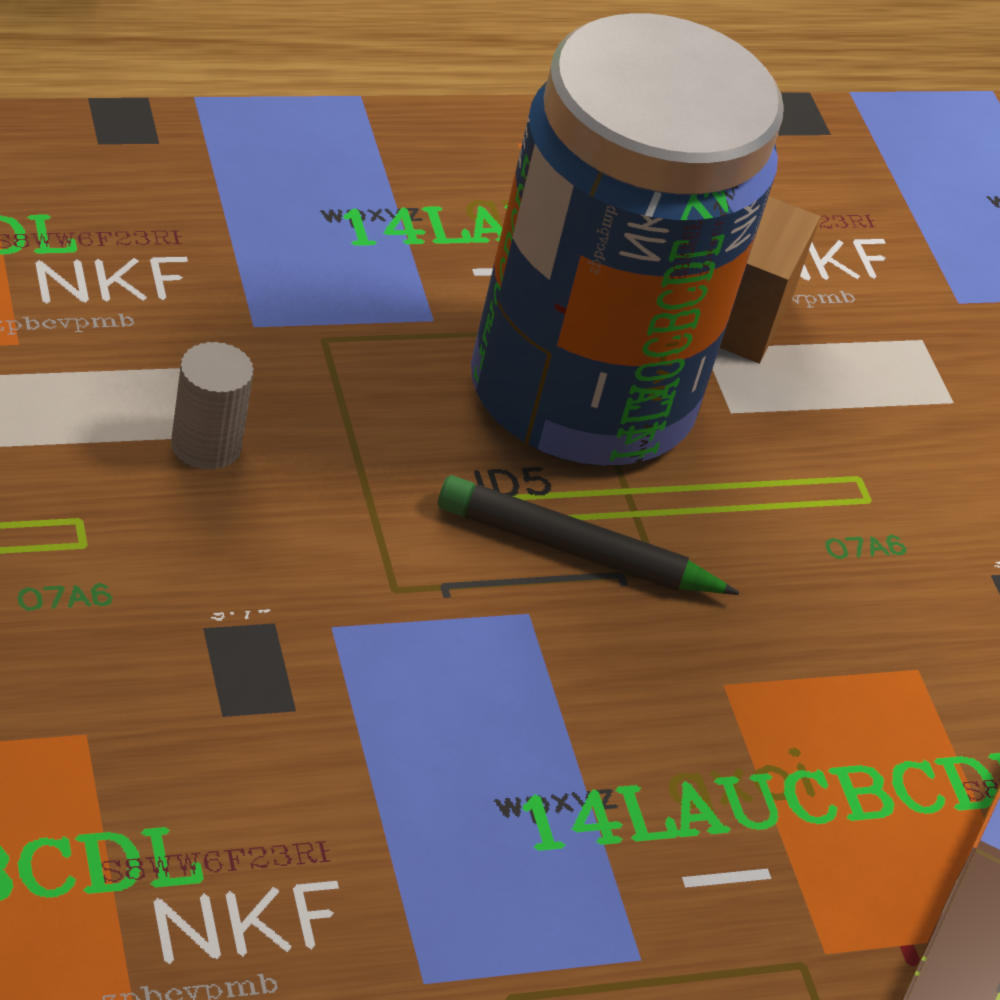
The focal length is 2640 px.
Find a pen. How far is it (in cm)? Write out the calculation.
Pixel: (576, 537)
Endpoints: (441, 490), (738, 593)
Size in pixels = sqrt((738 - 441)^2 + (593 - 490)^2) = 314 px
Physical size ≈ 9.2 cm
Distance from the camera = focal length * physical size / size in pixels = 2640 * 9.2 / 314 = 77.4 cm
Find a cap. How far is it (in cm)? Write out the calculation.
Pixel: (211, 405)
Endpoints: (204, 468), (220, 343)
Size in pixels = sqrt((220 - 204)^2 + (468 - 343)^2) = 126 px
Physical size ≈ 3.8 cm
Distance from the camera = focal length * physical size / size in pixels = 2640 * 3.8 / 126 = 79.6 cm
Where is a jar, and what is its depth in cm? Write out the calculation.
Pixel: (626, 237)
Endpoints: (552, 454), (690, 22)
Size in pixels = sqrt((690 - 552)^2 + (454 - 22)^2) = 454 px
Physical size ≈ 13.5 cm
Distance from the camera = focal length * physical size / size in pixels = 2640 * 13.5 / 454 = 78.5 cm
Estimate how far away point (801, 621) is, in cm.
78.0
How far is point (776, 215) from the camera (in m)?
0.853
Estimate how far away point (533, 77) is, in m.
2.072
